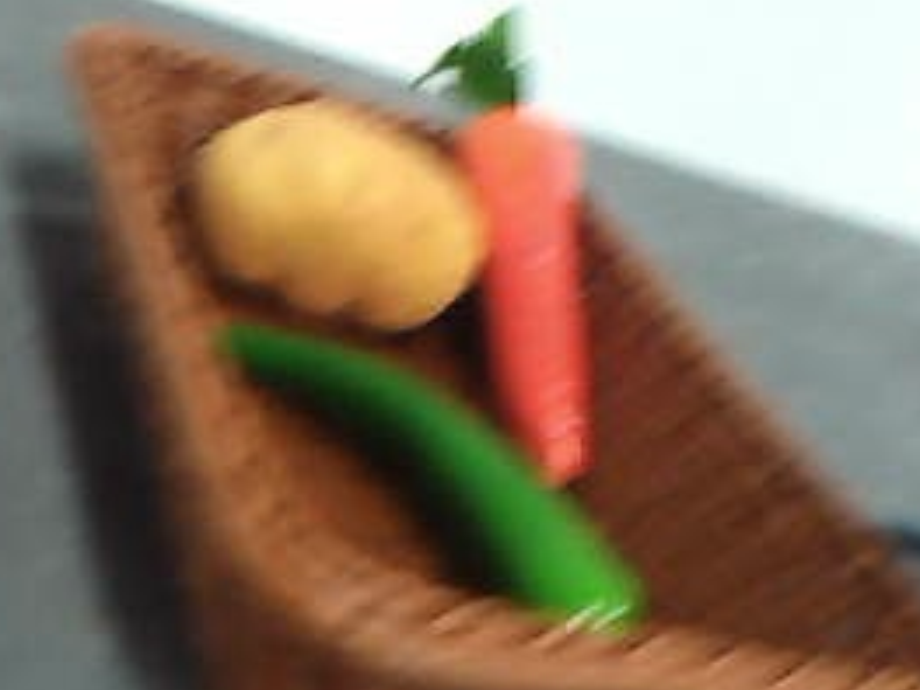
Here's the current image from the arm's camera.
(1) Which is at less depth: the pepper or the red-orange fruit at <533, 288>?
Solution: The pepper
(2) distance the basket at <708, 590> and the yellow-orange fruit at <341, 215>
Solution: 150mm
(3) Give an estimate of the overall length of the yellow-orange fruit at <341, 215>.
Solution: 93mm
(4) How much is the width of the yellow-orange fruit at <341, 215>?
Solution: 66mm
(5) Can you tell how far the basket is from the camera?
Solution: 425mm
